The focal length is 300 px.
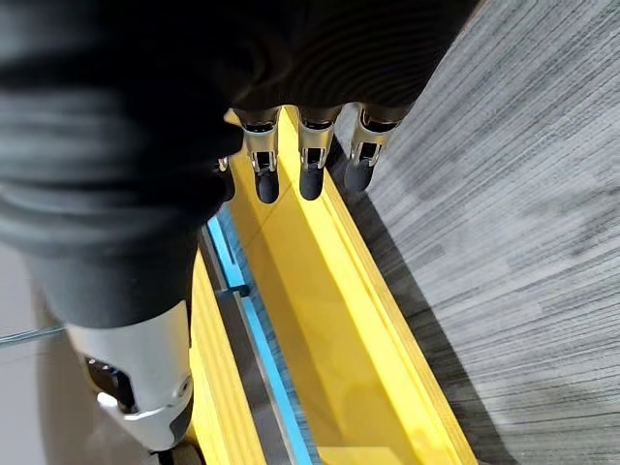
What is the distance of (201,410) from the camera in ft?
1.225

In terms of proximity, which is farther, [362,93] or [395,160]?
[395,160]

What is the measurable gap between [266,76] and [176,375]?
0.251 ft

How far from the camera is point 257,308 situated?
4.119 ft

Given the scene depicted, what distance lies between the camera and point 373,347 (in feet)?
1.957

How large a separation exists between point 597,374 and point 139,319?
2.291 ft

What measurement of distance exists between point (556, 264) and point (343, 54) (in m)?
0.616

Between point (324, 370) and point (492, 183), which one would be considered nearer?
point (492, 183)

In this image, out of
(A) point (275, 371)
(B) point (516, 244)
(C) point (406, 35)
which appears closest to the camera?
(C) point (406, 35)

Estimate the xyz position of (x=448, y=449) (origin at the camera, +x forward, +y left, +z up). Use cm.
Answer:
(50.2, -25.5, -33.7)

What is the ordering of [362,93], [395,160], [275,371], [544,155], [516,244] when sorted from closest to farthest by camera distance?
[362,93], [544,155], [516,244], [395,160], [275,371]

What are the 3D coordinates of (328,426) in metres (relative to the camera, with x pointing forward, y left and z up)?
(0.760, -0.085, -0.453)

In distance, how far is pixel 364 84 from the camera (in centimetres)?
8.5

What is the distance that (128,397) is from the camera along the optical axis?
0.247 feet

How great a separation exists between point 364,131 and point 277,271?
28.80 inches

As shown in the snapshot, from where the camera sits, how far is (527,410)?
56.9cm

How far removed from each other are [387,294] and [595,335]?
12.81 inches

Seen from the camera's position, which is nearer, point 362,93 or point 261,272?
point 362,93

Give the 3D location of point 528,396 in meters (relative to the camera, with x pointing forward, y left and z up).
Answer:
(0.566, -0.440, -0.283)

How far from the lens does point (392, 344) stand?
0.555m

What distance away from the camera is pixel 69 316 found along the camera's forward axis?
0.204ft

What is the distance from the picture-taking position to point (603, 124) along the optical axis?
438mm

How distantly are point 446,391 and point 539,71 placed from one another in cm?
65.4
